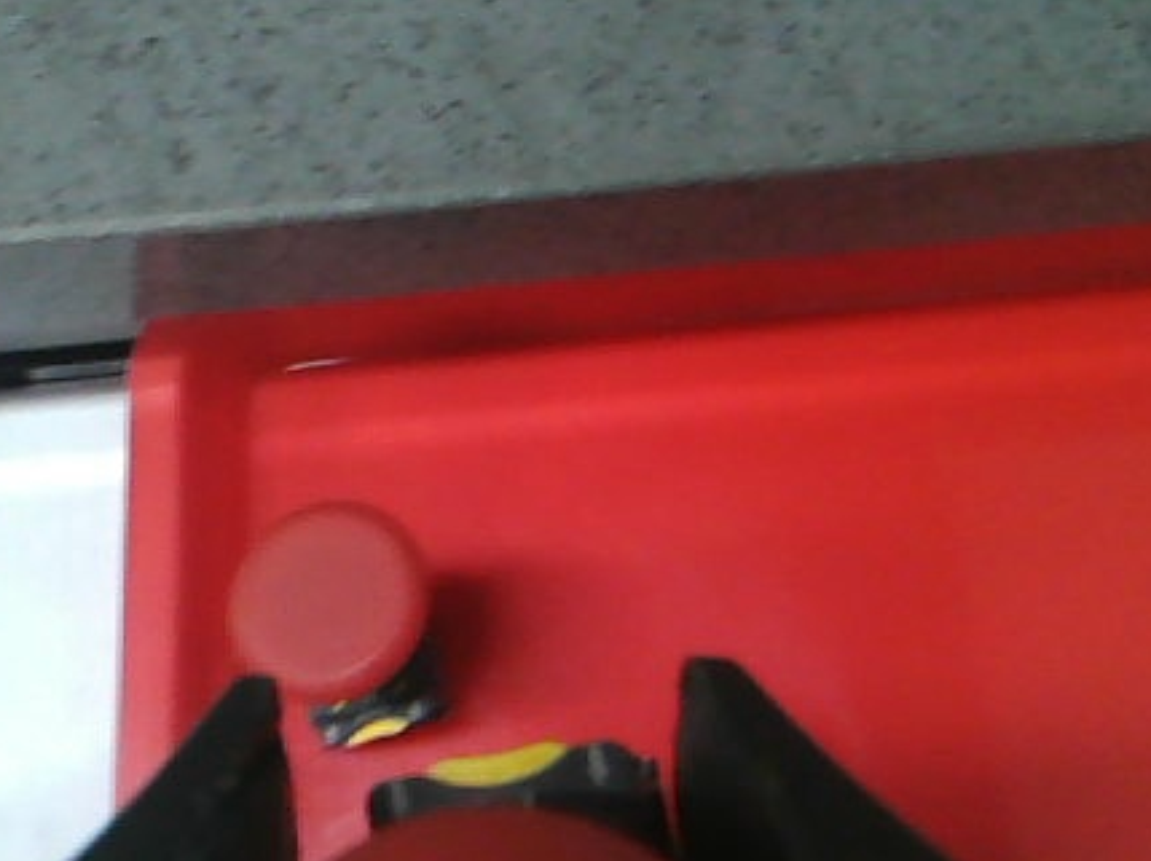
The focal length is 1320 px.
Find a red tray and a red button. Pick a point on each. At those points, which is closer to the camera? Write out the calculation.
Red tray: pixel (996, 497), depth ≈ 32.9 cm
Red button: pixel (328, 596), depth ≈ 25.1 cm
Compare the depths: 25.1 < 32.9
Closer to the camera: red button
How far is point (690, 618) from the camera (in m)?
0.320
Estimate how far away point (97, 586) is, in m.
0.336
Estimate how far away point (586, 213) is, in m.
0.273
